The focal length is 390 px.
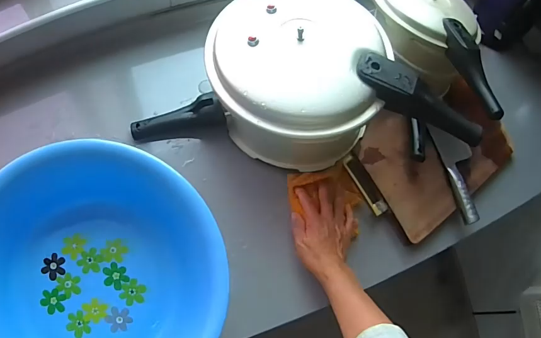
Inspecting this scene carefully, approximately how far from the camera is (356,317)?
1.597ft

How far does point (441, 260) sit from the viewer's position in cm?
130.9

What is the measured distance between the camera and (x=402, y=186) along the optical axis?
648 mm

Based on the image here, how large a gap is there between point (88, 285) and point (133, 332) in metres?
0.089

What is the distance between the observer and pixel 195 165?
0.638 meters

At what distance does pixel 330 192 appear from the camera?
24.74 inches

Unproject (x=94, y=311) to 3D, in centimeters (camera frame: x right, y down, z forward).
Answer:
(-23.3, 19.1, 46.2)

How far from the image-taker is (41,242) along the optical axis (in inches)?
18.28

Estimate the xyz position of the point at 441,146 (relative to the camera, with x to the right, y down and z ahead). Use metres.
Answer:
(0.323, -0.050, 0.683)

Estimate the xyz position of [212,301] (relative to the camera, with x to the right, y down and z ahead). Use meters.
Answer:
(-0.063, 0.151, 0.424)

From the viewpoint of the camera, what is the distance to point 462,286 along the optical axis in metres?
1.342

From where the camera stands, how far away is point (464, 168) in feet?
2.305

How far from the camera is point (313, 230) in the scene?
58.5cm
